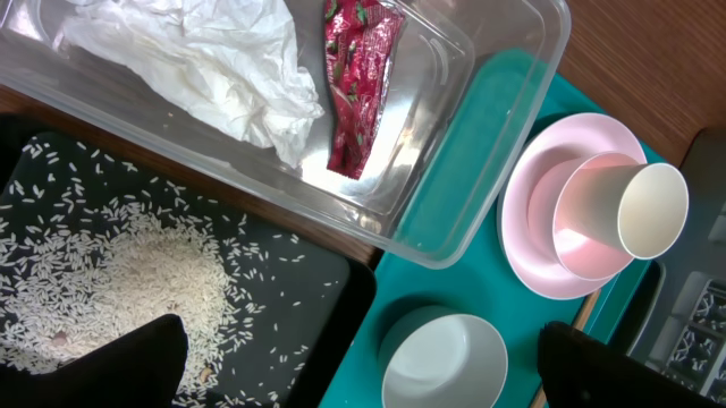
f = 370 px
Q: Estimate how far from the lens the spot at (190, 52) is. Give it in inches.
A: Somewhere near 9 in.
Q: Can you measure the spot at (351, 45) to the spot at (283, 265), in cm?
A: Straight line: 18 cm.
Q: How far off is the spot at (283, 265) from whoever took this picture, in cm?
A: It's 30 cm away.
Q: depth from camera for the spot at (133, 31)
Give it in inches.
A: 8 in, roughly.
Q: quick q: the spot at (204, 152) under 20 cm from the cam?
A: No.
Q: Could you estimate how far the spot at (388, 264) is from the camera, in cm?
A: 33 cm.
